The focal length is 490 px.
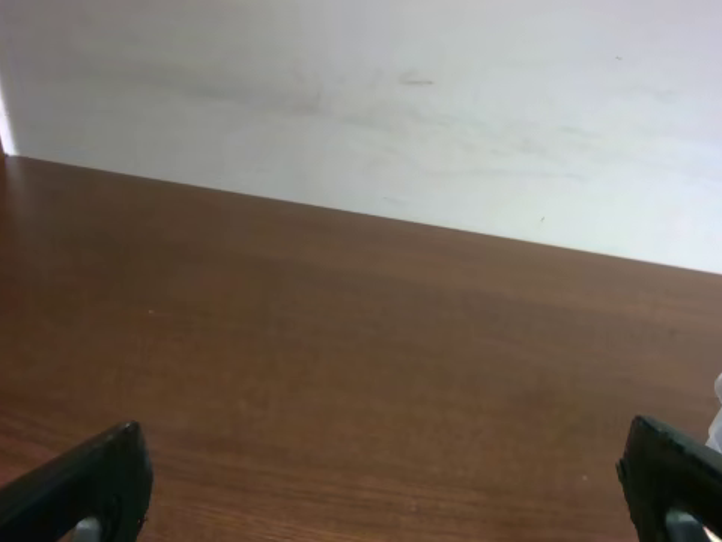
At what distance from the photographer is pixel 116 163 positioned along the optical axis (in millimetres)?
664

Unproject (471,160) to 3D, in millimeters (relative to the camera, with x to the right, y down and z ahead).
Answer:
(134, -134, 584)

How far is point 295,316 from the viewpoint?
0.42 meters

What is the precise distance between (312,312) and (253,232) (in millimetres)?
162

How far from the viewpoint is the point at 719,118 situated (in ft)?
1.69

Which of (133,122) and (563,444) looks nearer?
(563,444)

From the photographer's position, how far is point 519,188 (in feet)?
1.94

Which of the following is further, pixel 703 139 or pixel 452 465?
pixel 703 139

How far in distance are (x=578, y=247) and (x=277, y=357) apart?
426 mm

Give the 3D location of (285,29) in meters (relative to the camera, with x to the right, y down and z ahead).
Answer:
(-0.084, -0.270, 0.551)

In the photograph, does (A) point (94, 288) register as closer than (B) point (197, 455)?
No

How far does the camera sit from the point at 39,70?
62.2 centimetres

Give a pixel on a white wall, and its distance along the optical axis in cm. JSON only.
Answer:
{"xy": [510, 106], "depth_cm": 54.9}

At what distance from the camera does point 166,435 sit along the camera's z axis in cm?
30.4

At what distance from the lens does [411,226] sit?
0.62 meters

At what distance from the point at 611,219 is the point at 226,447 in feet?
1.69

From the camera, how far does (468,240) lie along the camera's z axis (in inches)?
23.57

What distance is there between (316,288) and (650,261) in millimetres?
436
